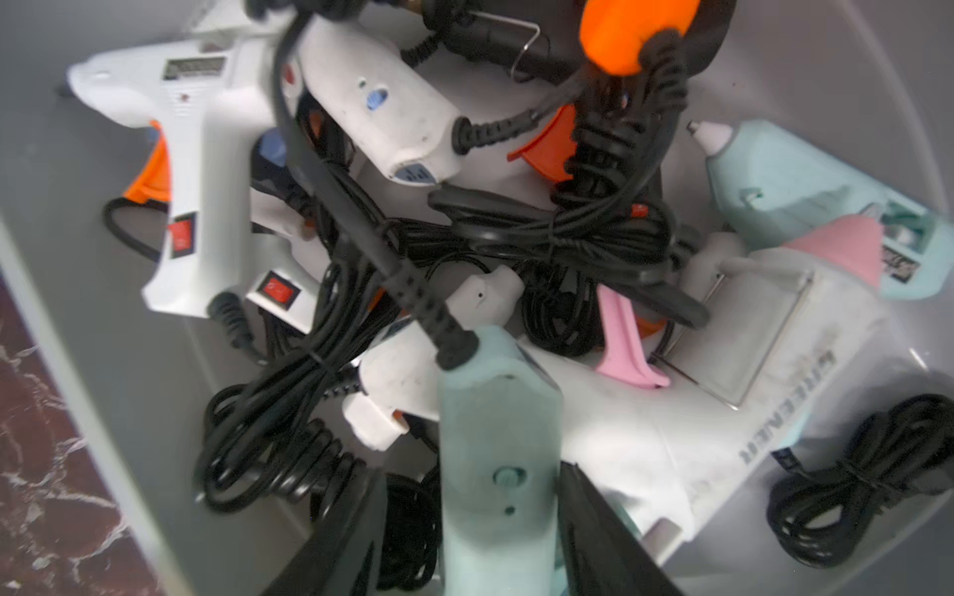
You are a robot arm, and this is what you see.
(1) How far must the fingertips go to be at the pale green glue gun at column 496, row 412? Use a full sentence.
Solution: The pale green glue gun at column 496, row 412 sits 1.1 in from the gripper's fingertips.
